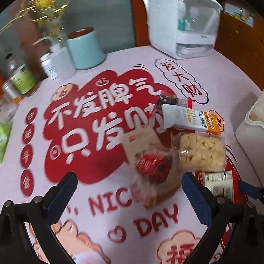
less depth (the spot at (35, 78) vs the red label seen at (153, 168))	the red label seen at (153, 168)
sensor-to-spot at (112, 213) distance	15.5 cm
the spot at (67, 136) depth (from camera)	22.9 cm
